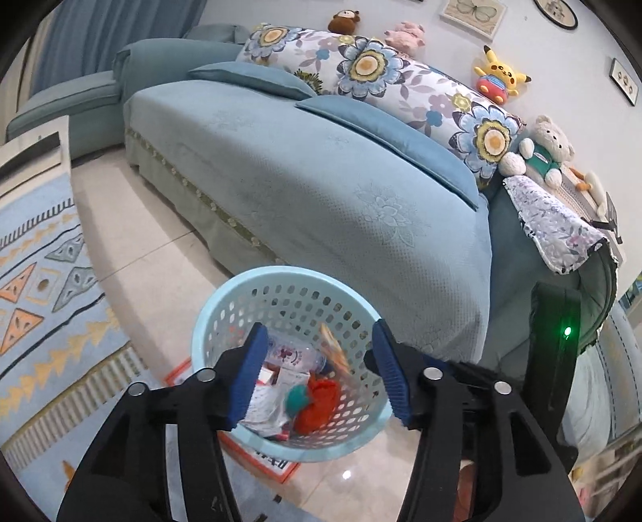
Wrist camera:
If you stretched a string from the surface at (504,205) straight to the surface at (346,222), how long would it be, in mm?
about 605 millimetres
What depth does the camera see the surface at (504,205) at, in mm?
about 633 millimetres
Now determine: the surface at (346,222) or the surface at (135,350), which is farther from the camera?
the surface at (346,222)
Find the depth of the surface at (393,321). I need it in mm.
about 467 millimetres
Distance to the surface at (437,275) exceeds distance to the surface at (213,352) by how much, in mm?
about 89 millimetres
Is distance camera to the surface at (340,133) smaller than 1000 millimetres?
yes
